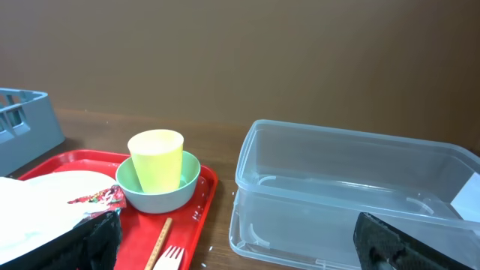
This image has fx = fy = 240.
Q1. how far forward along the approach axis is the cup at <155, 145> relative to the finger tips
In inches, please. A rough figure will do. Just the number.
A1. 9

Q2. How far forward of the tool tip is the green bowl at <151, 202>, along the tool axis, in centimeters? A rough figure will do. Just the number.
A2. 18

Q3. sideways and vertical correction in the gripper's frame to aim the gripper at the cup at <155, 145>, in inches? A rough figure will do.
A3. left by 5, then down by 3

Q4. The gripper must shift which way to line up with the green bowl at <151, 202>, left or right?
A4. left

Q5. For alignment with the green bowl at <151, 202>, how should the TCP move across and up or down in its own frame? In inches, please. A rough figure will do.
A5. left by 5, then down by 6

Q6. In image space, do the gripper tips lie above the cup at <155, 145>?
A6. no

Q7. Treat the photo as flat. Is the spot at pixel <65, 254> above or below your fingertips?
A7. below

